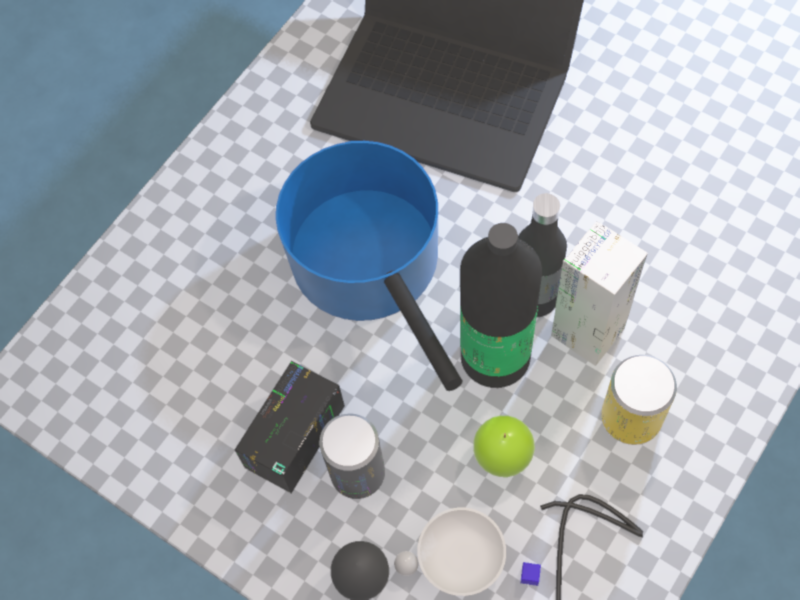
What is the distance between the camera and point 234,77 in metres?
2.40

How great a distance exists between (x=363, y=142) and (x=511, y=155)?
22.1cm

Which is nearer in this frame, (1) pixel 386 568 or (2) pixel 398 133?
(1) pixel 386 568

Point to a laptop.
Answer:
(454, 82)

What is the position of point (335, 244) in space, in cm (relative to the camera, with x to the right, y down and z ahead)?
(-8.5, -7.3, 152.6)

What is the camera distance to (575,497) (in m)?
1.36

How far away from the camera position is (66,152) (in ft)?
7.67

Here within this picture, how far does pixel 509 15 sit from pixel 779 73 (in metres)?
0.39

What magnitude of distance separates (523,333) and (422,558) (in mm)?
282

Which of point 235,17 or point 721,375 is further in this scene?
point 235,17

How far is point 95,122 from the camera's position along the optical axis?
2.37 metres

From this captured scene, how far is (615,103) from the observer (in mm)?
1605

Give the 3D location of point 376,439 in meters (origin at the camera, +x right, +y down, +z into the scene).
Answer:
(-0.026, 0.154, 1.285)

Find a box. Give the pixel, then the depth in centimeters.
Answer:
(596, 292), 128.0 centimeters

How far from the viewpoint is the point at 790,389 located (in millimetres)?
1413

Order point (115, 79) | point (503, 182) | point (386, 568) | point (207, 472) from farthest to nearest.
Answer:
1. point (115, 79)
2. point (503, 182)
3. point (207, 472)
4. point (386, 568)

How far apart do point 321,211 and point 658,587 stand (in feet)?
2.10

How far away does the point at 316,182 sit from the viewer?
150.6 cm

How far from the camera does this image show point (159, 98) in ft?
7.82
